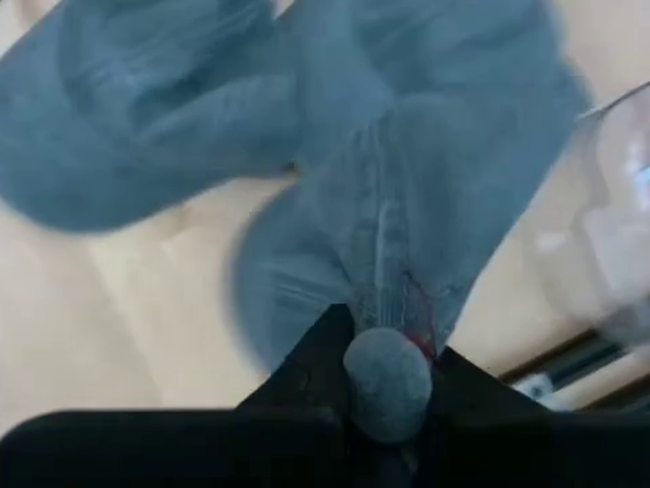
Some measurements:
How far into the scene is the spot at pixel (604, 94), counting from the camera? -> Approximately 0.339 m
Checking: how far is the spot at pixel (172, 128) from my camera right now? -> Approximately 0.278 m
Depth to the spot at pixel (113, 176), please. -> Approximately 0.291 m
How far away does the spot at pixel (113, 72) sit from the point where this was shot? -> Approximately 0.269 m
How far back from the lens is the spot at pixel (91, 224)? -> Approximately 0.302 m
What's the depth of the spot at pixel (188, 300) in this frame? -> Approximately 0.314 m
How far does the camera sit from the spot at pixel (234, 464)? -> Approximately 0.036 m
